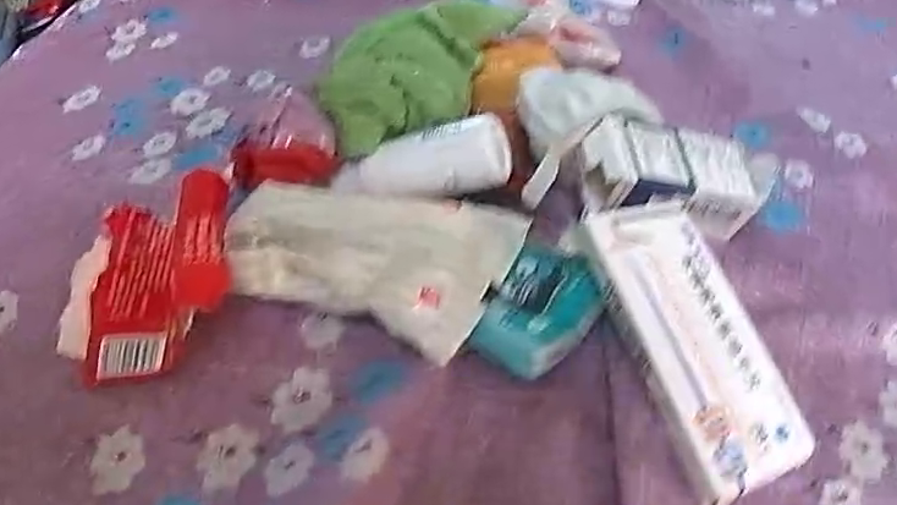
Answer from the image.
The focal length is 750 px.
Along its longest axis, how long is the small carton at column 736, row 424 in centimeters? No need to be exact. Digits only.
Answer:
11
